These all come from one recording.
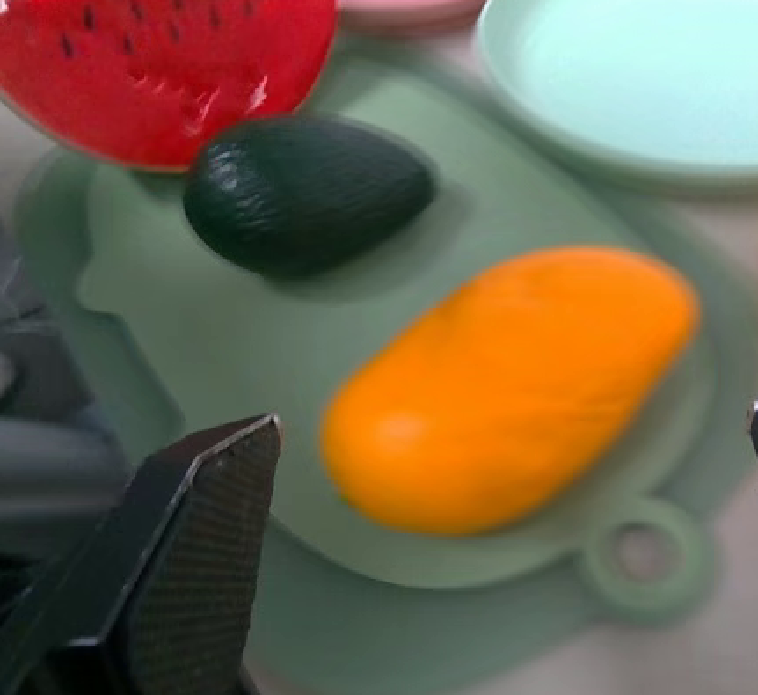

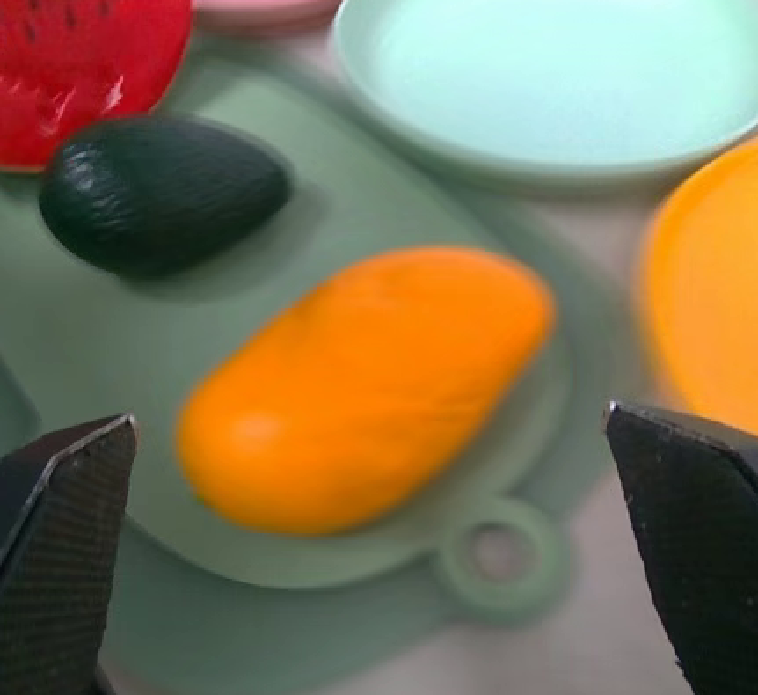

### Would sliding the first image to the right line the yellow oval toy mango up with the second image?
No.

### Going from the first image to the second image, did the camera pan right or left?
Right.

